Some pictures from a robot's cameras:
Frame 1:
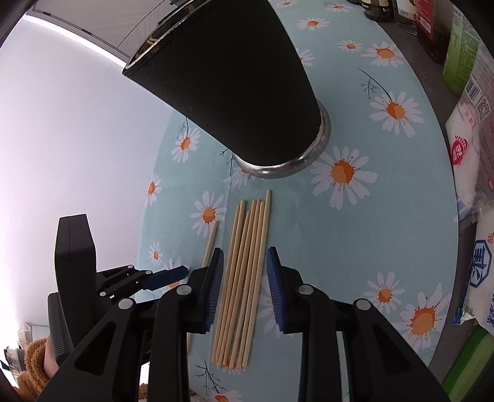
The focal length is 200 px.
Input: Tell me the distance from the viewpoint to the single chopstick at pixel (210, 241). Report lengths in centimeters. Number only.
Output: 21.5
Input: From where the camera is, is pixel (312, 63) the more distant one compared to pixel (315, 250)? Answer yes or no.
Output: yes
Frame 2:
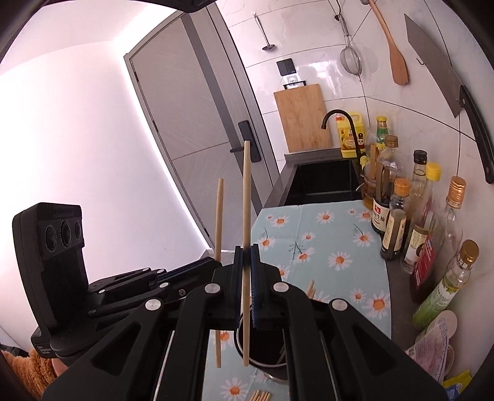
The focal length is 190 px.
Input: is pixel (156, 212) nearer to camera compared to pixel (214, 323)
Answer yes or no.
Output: no
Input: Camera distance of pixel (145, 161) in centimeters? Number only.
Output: 136.6
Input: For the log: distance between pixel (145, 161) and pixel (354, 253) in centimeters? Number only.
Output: 152.4
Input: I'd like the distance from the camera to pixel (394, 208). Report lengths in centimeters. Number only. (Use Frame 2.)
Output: 30.0
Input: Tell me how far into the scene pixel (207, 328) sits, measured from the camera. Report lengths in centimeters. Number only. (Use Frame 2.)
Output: 6.1
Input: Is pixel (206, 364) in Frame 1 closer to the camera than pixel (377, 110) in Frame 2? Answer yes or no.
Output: yes
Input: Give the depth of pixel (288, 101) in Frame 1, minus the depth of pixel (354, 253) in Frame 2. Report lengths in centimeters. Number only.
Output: -29.0
